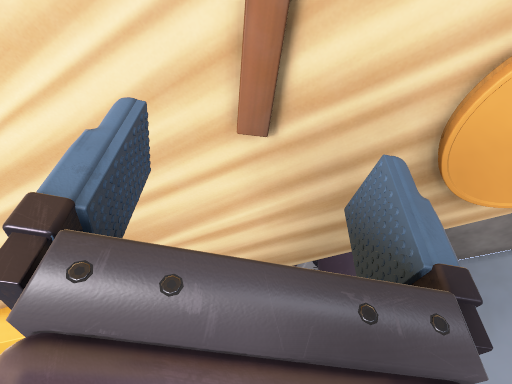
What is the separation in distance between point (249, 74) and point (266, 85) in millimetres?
16

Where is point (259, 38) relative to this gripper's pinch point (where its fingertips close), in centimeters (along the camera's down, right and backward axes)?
(-9.9, 0.1, -8.6)

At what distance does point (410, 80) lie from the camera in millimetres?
248

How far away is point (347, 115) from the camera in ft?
0.91

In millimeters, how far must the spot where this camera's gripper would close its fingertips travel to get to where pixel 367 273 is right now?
63

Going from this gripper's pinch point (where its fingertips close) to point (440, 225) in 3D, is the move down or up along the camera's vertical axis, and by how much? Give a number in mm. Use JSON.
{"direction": "down", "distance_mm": 24}

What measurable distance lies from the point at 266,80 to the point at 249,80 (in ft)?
0.04

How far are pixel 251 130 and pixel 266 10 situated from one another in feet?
0.33

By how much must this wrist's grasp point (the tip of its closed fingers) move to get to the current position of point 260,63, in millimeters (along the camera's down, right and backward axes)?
(-86, 2, -99)

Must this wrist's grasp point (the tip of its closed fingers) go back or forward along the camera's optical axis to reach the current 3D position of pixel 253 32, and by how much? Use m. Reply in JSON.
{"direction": "forward", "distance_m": 0.083}

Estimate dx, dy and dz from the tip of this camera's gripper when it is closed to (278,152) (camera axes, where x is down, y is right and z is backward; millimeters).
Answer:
(-29, 22, -183)

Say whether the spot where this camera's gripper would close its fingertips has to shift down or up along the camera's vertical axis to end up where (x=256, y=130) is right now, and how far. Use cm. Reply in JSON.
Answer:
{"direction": "up", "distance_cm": 4.4}

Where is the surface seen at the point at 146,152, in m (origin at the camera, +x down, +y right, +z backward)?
(-0.016, -0.045, -0.121)

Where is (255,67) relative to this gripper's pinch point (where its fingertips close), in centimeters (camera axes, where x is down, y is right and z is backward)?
(-8.4, -0.2, -10.2)

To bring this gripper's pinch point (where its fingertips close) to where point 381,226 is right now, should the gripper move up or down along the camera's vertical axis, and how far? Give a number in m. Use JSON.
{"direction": "down", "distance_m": 0.026}

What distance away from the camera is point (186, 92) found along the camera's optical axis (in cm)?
26.8

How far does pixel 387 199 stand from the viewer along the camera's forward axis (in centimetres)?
11.4

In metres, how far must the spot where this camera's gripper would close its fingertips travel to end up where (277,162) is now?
0.20

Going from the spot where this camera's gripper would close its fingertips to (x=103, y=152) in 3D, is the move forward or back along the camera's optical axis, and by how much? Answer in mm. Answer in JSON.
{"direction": "back", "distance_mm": 42}

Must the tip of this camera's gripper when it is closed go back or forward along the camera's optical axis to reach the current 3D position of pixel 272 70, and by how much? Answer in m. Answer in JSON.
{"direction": "forward", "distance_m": 0.103}
